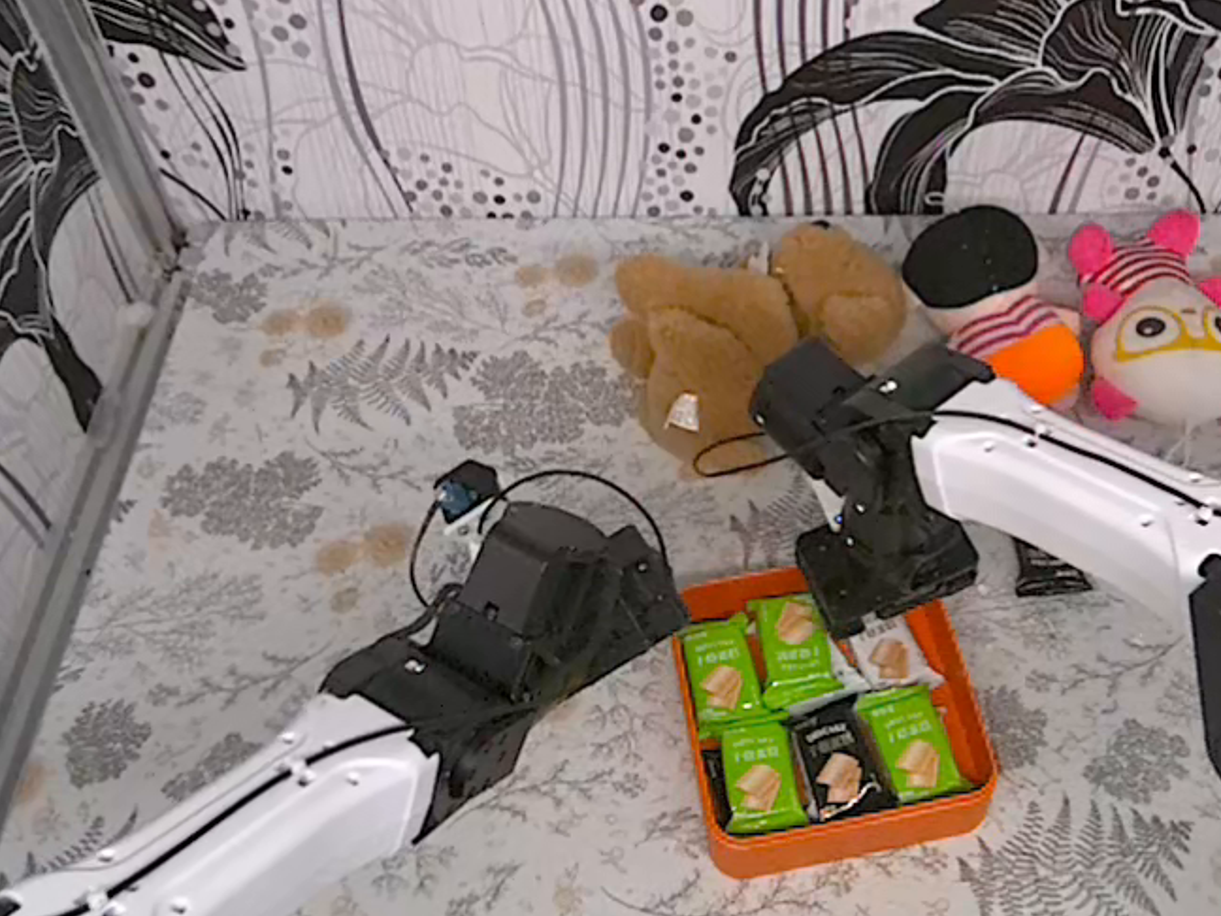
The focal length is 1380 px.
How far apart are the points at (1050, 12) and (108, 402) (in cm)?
85.7
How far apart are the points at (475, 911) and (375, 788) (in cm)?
34.1
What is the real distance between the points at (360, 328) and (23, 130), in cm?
29.5
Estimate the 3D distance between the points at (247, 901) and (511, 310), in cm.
71.1
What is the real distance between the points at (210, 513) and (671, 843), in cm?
44.6
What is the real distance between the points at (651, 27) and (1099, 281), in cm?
42.5
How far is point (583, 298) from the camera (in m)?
1.189
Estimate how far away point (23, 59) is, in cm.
106.2
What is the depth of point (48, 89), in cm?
109.3
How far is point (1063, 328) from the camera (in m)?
1.105
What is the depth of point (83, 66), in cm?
110.3
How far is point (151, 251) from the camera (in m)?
1.258
